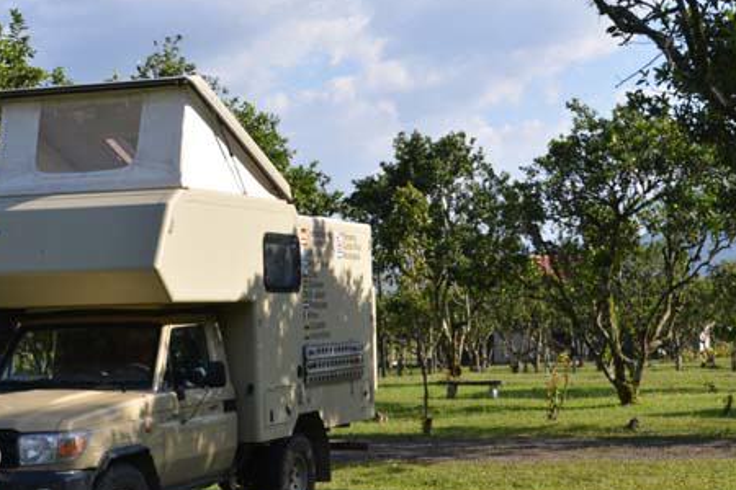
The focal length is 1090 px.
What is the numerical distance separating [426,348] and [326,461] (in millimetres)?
54145

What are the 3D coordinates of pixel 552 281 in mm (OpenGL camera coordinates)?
(5088, -1019, -29998)

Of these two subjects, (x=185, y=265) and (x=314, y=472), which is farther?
(x=314, y=472)

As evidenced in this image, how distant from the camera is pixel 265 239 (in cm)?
1127

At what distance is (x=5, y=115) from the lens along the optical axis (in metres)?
10.9

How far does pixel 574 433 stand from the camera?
2141cm

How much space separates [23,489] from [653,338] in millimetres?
24524

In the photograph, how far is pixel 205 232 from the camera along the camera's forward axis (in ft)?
32.8

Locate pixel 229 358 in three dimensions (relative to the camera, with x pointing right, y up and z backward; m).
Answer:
(-1.40, -1.16, -11.05)

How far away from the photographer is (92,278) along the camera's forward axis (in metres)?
9.39

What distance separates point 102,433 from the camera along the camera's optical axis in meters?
8.88

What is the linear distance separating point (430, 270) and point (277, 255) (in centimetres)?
2836

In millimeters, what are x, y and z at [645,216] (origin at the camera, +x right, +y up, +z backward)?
(7047, 726, -27597)

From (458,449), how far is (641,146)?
36.9ft

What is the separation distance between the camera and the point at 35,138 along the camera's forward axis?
10.7 m

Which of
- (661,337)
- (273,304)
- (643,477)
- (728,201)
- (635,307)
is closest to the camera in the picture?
(273,304)

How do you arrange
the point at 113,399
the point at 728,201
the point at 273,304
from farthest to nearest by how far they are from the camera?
the point at 728,201 → the point at 273,304 → the point at 113,399

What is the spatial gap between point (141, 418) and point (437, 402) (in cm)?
2381

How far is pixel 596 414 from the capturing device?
85.9 ft

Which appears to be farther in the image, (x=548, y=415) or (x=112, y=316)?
(x=548, y=415)

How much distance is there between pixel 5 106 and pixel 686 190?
19.5 metres

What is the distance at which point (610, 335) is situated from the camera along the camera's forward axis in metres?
29.3

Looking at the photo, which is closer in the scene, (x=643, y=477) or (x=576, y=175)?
(x=643, y=477)
